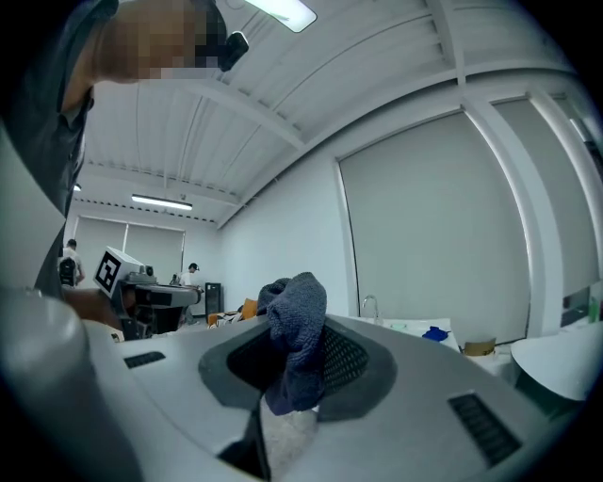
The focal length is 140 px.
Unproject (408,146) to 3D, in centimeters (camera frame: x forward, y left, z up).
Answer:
(103.6, -104.5, 95.4)

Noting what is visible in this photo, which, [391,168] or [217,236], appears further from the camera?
[217,236]

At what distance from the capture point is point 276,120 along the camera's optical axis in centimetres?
121.6

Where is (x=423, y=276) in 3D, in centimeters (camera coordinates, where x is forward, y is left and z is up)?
(90.0, -95.4, -25.7)

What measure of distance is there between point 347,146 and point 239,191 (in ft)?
7.049

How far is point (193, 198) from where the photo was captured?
2.549 meters

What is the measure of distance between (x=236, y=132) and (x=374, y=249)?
6.738 feet

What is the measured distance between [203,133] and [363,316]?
271.7 centimetres

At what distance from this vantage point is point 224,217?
346.1 centimetres

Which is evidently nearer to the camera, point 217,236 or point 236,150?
point 236,150

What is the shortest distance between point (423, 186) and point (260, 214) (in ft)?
7.474

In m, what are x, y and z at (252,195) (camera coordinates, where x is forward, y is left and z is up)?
(2.501, 0.928, 0.902)

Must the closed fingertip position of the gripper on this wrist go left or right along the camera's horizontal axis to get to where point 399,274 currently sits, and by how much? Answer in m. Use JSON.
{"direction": "right", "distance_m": 0.818}

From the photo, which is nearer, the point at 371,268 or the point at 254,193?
the point at 371,268

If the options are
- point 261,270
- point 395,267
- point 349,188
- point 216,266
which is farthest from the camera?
point 216,266

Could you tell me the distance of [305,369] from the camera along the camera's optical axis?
0.279 ft

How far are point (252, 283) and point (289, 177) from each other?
1801mm

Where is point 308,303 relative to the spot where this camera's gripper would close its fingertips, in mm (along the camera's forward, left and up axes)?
(-12, -12, 11)

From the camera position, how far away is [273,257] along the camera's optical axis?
197.4cm

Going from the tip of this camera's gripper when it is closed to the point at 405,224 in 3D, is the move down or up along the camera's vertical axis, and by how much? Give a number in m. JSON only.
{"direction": "up", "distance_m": 0.215}

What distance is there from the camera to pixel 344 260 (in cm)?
123.1

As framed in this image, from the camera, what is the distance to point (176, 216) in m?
3.118

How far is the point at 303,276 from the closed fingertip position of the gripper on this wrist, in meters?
0.029

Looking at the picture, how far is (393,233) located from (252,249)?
6.962 ft

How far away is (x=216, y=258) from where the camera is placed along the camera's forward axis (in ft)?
12.069

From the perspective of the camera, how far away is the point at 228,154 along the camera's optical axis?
1.715 meters

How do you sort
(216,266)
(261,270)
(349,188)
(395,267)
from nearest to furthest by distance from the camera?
(395,267)
(349,188)
(261,270)
(216,266)
